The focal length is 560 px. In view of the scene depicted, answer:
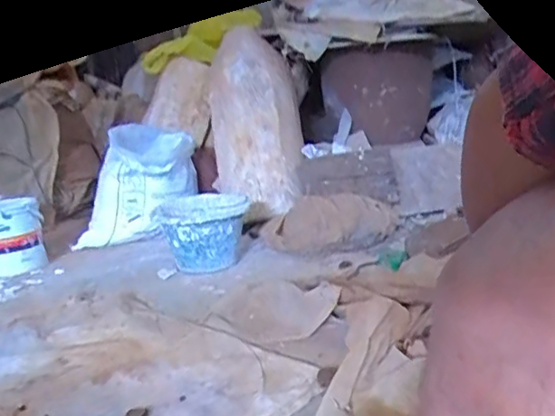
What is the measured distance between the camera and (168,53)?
6.293ft

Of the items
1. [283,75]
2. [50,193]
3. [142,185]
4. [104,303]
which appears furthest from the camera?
[50,193]

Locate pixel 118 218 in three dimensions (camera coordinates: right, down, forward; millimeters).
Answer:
(-477, 31, 1668)

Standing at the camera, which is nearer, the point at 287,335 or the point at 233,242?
the point at 287,335

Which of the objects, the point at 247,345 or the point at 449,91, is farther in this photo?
the point at 449,91

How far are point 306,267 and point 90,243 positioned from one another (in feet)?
2.340

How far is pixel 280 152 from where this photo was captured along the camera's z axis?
1.683 meters

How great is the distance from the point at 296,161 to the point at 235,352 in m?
0.836

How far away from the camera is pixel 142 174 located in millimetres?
1638

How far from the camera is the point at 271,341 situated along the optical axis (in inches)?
40.06

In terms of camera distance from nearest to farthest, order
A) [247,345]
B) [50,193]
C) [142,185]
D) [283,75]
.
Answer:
[247,345] → [142,185] → [283,75] → [50,193]

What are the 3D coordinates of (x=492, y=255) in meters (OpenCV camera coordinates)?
(0.075, 0.017, 0.193)

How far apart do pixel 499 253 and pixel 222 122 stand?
1.620m

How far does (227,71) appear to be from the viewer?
1.760 meters

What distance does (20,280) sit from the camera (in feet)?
4.820

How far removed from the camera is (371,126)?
1.809m

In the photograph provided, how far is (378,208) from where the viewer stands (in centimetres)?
156.4

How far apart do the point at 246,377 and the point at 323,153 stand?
97.8 cm

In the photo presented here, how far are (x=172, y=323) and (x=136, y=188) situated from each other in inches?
24.07

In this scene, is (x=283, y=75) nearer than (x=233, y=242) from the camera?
No

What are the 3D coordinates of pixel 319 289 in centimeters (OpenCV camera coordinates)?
(7.5, 14.8, 100.4)

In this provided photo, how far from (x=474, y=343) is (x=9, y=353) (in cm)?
105.0

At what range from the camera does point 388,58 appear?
1.788 meters
